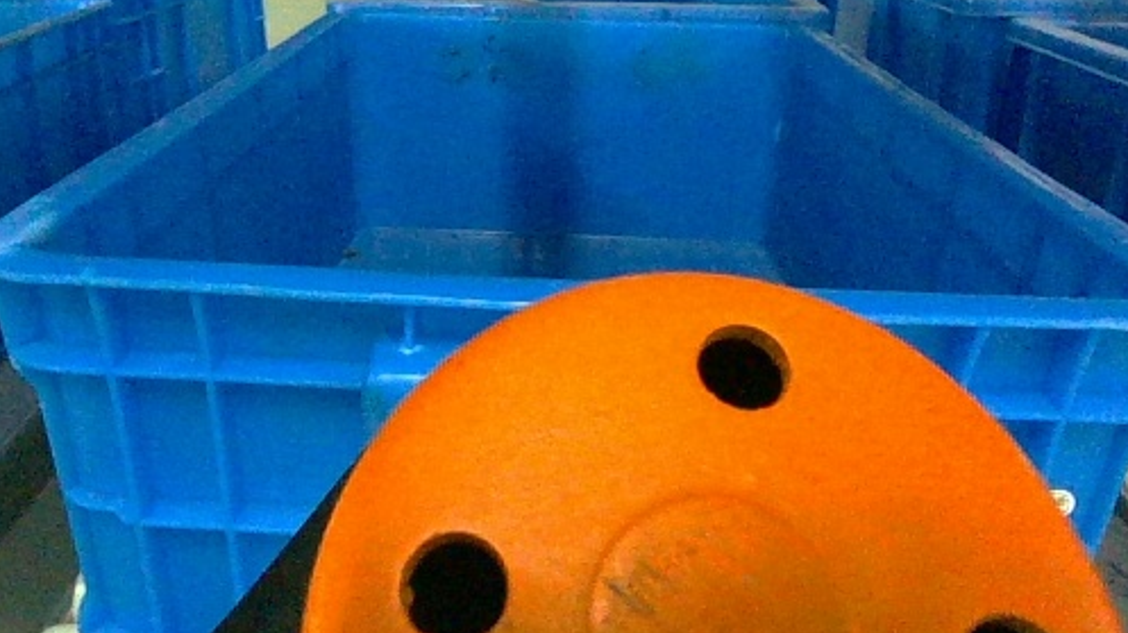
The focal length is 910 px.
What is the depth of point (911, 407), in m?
0.07
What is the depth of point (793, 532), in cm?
6.6
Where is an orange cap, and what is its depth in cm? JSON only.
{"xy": [716, 550], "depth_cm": 6.5}
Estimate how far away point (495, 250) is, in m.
0.62
